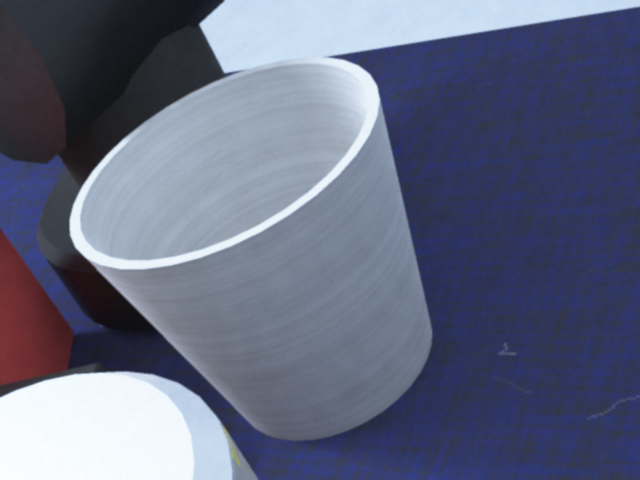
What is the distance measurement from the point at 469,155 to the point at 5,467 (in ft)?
0.83

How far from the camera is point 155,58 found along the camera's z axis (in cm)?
36.1

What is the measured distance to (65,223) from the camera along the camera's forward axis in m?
0.40

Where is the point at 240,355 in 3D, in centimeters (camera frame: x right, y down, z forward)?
(-2.0, 2.9, 29.4)

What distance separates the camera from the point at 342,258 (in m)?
0.28

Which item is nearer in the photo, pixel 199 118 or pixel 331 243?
pixel 331 243

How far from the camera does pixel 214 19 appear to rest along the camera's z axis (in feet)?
7.56

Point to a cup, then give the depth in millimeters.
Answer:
(284, 286), 277 millimeters

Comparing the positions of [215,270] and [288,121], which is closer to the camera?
[215,270]

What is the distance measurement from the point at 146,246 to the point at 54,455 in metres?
0.16

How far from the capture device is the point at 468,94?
0.43m

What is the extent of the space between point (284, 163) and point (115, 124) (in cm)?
5.9

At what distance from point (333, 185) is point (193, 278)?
40 millimetres

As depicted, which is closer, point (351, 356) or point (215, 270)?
point (215, 270)

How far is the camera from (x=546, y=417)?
293 millimetres

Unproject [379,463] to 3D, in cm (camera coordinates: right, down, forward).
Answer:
(1.6, 5.9, 30.3)

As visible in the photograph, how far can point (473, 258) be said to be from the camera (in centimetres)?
35.5

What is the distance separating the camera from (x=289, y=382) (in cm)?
30.1
